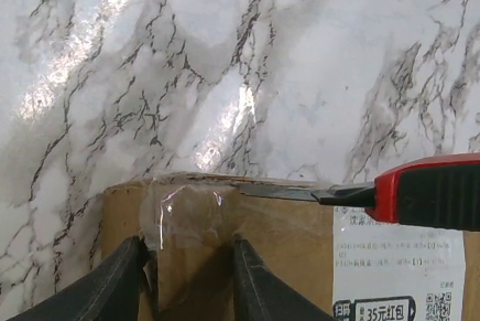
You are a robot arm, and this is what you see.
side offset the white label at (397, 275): 87 millimetres to the right
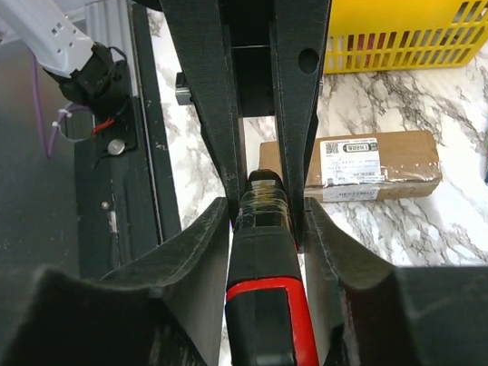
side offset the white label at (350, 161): 98 millimetres to the right
